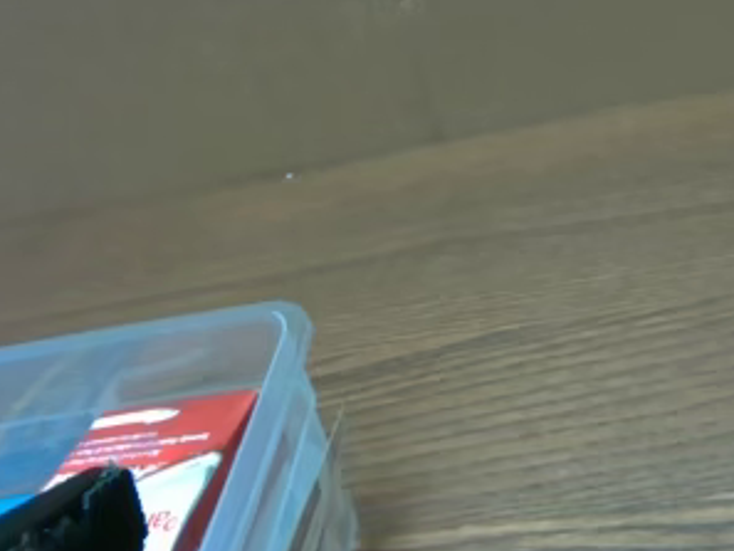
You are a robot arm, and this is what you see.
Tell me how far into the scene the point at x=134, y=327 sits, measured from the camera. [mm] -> 324 millimeters.
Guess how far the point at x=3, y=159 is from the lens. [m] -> 0.716 meters.
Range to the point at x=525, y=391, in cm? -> 36.9 centimeters.
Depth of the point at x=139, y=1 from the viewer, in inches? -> 24.0 inches.
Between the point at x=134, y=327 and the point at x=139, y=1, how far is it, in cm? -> 36.9 centimeters.
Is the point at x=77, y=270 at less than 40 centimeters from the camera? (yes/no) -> No.
